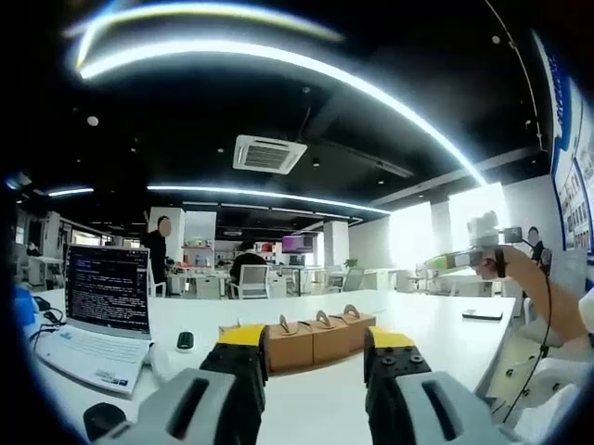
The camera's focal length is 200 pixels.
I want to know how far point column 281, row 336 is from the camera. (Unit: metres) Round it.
Looks like 0.36 metres.
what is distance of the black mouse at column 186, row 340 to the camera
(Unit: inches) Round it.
The camera is 16 inches from the black mouse at column 186, row 340.
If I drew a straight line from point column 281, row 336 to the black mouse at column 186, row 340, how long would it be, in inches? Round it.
Looks like 12 inches.
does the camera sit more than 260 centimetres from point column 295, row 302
no
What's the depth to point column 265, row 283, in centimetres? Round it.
Estimated at 294 centimetres.
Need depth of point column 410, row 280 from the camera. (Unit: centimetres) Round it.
It's about 449 centimetres away.
